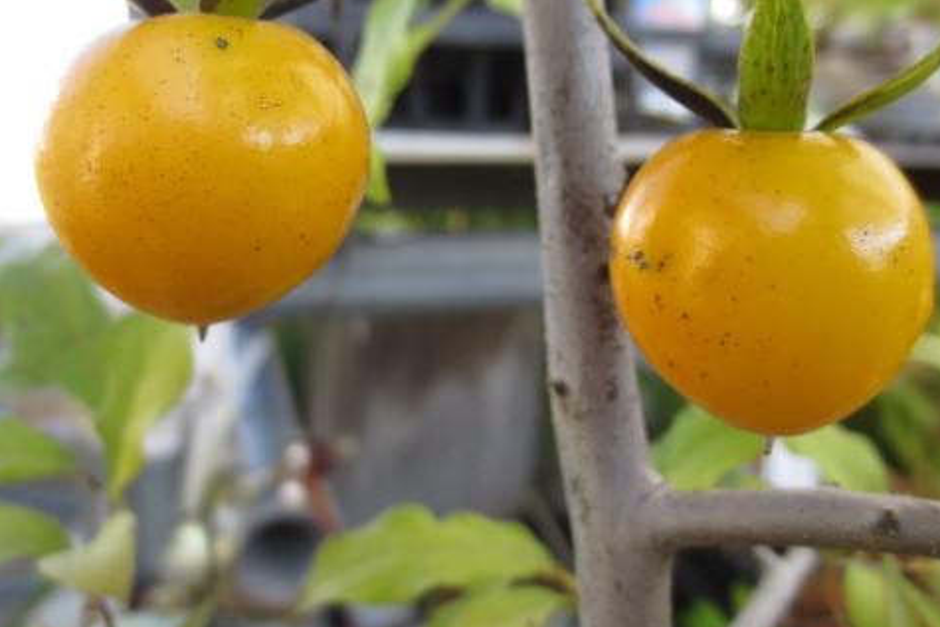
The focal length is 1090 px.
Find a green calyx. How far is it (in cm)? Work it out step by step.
Location: (776, 64)
Edge pixels: (610, 40), (939, 68)
Apparent size = sqrt((939 - 610)**2 + (68 - 40)**2) = 330 px
True size ~ 2.7 cm
Distance from the camera = focal length * true size / apparent size = 1090 * 2.7 / 330 = 8.9 cm
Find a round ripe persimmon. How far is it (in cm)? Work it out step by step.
Location: (202, 165)
Edge pixels: (40, 192), (369, 133)
Apparent size = sqrt((369 - 40)**2 + (192 - 133)**2) = 334 px
True size ~ 2.6 cm
Distance from the camera = focal length * true size / apparent size = 1090 * 2.6 / 334 = 8.5 cm
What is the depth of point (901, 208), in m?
0.08
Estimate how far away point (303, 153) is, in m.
0.08
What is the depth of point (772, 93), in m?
0.09
